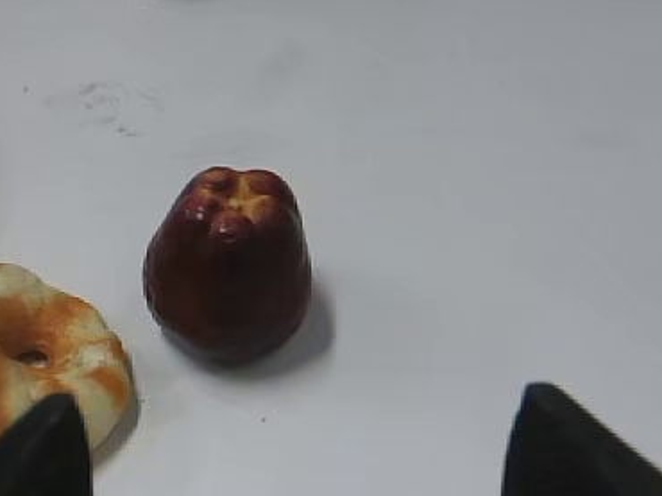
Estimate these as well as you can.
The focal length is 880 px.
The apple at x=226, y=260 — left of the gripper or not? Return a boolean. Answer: true
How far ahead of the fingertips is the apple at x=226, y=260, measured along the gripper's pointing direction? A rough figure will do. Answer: about 8 in
